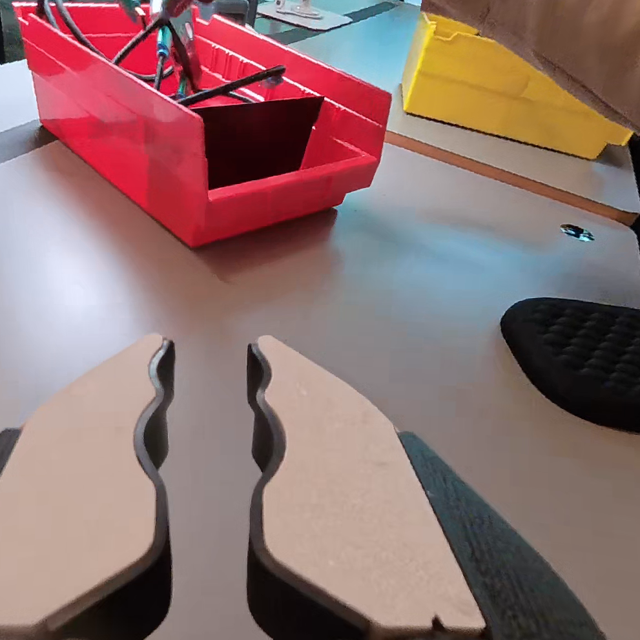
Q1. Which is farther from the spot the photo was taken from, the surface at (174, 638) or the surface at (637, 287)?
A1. The surface at (637, 287).

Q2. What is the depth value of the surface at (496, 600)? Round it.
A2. ~7 cm.

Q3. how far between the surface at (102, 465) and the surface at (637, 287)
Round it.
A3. ~59 cm.

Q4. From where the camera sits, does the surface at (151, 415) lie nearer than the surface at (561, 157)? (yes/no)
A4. Yes.

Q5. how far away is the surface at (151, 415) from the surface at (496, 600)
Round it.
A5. ~6 cm.

